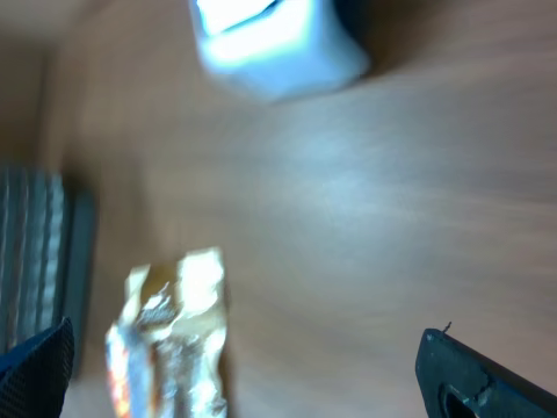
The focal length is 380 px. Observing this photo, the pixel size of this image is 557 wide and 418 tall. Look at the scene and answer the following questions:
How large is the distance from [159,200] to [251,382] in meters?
0.21

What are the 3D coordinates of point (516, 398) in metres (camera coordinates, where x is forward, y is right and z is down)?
(0.066, 0.039, 0.031)

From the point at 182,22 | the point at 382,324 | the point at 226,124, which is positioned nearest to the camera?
the point at 382,324

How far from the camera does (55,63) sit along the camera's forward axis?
714 millimetres

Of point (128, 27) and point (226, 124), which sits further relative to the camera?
point (128, 27)

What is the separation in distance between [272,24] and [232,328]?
8.81 inches

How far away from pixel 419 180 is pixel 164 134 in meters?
0.28

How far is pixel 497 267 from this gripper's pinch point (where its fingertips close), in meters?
0.14

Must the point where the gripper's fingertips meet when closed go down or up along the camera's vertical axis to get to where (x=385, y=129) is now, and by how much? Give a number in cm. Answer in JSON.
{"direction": "up", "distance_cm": 8.0}

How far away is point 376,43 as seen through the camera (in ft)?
0.74

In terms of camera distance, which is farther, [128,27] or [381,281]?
[128,27]

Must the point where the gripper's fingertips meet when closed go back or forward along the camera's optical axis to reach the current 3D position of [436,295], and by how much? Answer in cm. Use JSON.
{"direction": "forward", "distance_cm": 10.3}

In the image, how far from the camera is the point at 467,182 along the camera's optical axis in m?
0.19

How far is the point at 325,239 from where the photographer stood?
0.25 meters

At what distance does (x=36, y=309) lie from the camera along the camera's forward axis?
496 millimetres

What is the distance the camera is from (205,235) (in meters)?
0.33

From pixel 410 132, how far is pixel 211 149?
7.13 inches

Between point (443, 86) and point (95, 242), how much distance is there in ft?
1.57

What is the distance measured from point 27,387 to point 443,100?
20.7 centimetres

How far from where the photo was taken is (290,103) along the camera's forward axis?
0.891ft

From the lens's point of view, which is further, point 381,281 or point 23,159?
point 23,159

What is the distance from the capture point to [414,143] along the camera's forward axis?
209mm

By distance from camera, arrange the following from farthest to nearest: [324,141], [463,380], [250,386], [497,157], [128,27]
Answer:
[128,27]
[250,386]
[324,141]
[497,157]
[463,380]

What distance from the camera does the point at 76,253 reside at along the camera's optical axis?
0.52m

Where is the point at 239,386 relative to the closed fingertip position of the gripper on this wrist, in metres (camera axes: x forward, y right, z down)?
(0.200, -0.022, 0.105)

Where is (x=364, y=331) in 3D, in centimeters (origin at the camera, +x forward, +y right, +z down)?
(22.3, 5.0, 7.1)

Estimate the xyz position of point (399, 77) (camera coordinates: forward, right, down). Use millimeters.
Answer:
(216, 67, -74)
